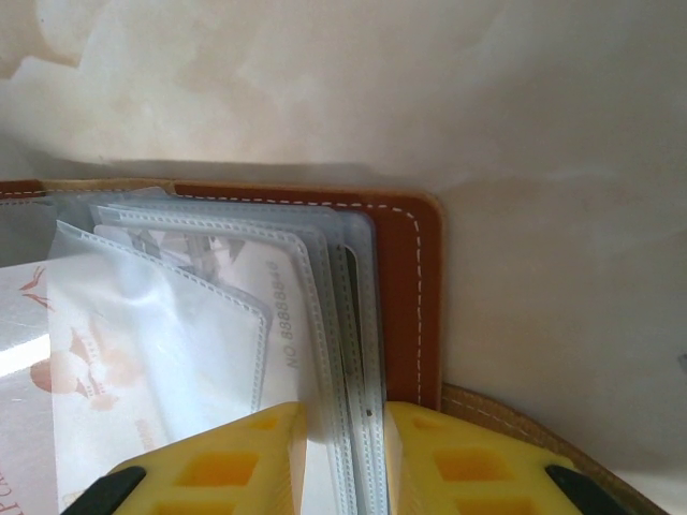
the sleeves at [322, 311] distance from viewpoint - 7.9 cm.
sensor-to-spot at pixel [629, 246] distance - 6.2 cm.
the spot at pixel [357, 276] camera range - 7.7 cm.
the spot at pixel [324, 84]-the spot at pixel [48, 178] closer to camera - The spot at pixel [324, 84].
